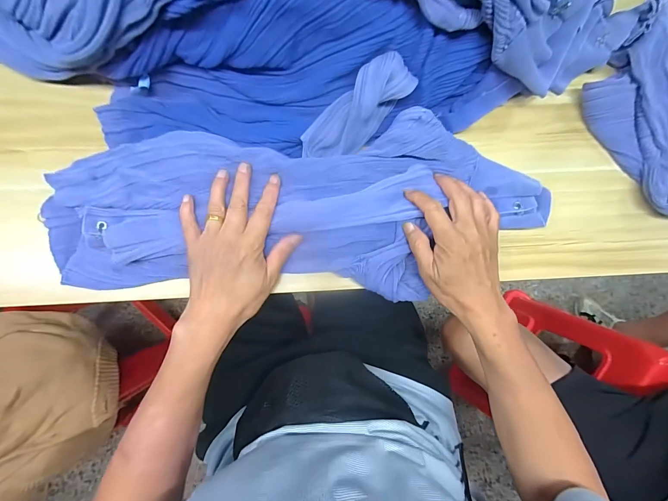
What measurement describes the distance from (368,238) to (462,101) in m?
0.219

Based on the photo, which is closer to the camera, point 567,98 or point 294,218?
point 294,218

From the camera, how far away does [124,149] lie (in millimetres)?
367

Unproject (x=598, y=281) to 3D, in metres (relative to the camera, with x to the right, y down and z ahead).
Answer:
(0.983, 0.114, 1.149)

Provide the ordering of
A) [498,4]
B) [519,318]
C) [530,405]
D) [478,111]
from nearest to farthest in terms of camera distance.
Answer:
[498,4] < [530,405] < [478,111] < [519,318]

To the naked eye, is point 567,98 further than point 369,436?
Yes

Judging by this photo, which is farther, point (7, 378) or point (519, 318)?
point (519, 318)

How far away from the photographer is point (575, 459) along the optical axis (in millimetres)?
326

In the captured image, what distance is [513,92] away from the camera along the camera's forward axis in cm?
39.5

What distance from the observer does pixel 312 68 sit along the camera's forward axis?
0.336 m

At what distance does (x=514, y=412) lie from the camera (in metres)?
0.343

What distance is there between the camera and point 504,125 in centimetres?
40.8

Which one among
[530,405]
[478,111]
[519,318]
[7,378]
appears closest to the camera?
[530,405]

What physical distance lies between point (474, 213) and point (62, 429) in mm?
782

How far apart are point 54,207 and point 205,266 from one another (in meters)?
0.196

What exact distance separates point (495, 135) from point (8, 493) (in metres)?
1.010

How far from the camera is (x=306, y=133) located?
14.02 inches

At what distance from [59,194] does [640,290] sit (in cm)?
169.5

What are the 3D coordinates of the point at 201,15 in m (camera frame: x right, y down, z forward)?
(-0.128, -0.226, 0.297)

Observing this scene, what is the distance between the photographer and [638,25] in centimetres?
37.5

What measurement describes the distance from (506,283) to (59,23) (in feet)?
4.171

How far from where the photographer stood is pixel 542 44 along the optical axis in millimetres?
357

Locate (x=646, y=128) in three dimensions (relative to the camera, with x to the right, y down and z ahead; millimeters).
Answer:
(399, -156, 396)
